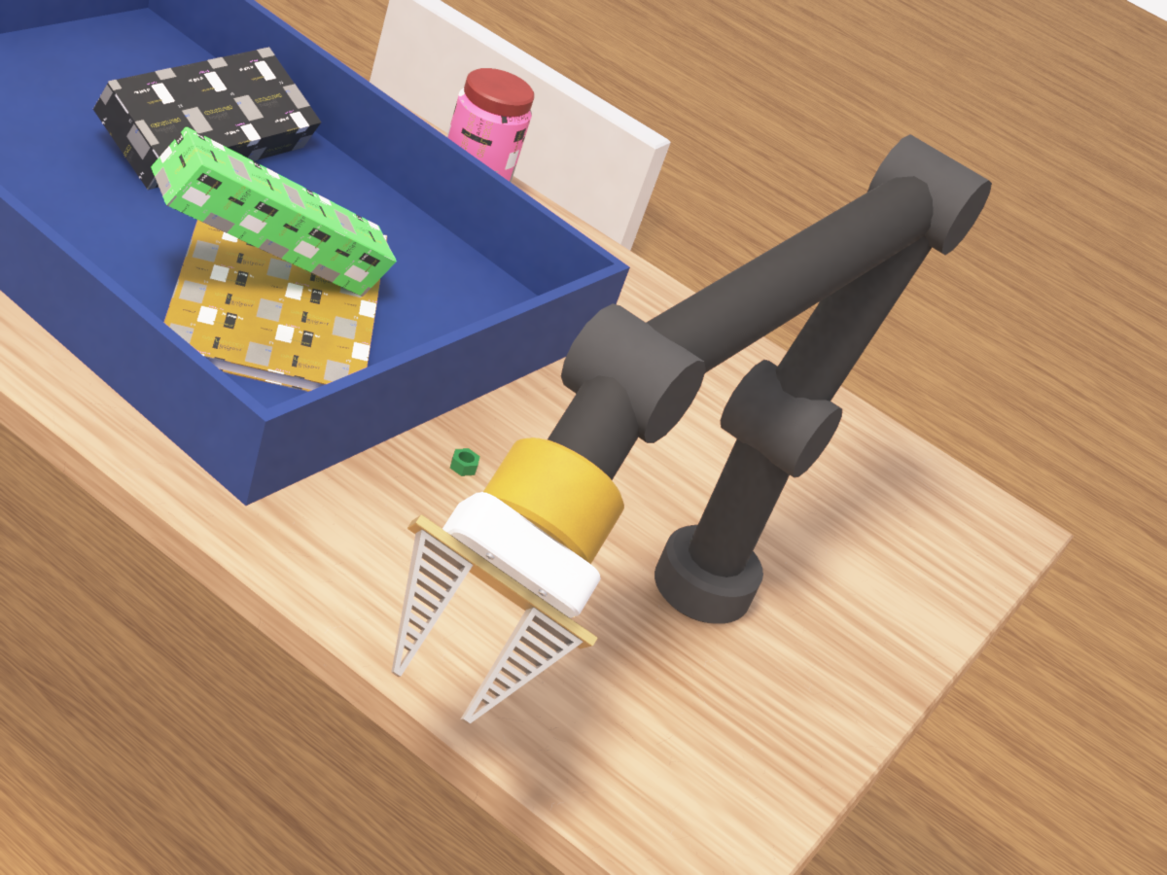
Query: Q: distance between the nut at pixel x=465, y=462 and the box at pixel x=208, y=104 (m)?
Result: 0.43
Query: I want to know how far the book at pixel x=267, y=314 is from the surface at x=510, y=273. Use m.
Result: 0.25
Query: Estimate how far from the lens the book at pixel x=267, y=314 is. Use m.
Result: 1.30
